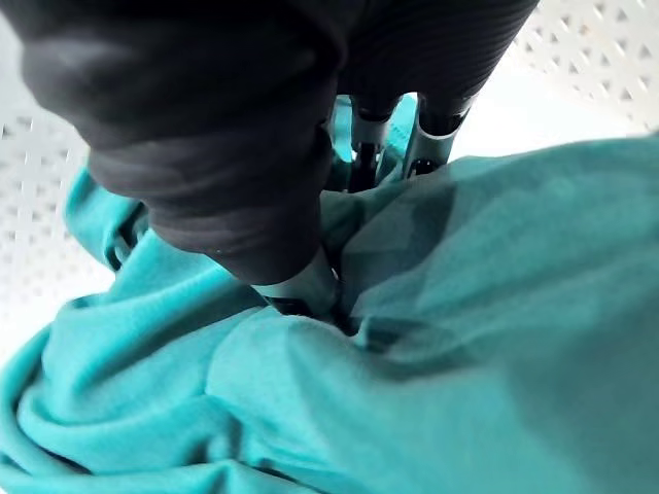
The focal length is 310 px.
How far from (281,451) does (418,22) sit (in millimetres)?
108

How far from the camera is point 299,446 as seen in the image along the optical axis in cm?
8.2

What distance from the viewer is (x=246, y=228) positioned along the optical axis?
0.072 metres

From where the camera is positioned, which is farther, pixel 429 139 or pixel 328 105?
pixel 429 139

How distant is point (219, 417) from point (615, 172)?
14.6 cm

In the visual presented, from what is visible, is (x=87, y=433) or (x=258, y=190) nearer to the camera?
(x=258, y=190)

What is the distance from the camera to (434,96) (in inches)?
3.44

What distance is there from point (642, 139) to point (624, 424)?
0.090 metres

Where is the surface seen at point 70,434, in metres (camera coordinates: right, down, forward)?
(-0.077, 0.053, 0.094)

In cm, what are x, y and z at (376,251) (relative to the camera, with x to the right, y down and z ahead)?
(1.6, -0.3, 9.0)

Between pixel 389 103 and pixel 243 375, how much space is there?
8.8cm

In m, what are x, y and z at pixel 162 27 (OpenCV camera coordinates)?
(-0.021, -0.030, 0.040)

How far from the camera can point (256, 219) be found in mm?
72

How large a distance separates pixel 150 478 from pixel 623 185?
0.565 feet

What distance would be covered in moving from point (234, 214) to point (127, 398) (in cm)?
7.0

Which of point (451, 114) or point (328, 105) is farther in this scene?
point (451, 114)

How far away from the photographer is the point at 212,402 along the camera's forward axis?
0.089 m

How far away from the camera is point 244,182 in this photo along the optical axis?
0.063 meters

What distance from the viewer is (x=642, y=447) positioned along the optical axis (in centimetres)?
7.8

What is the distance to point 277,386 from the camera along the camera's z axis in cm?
7.8

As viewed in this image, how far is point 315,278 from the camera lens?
8.4 centimetres
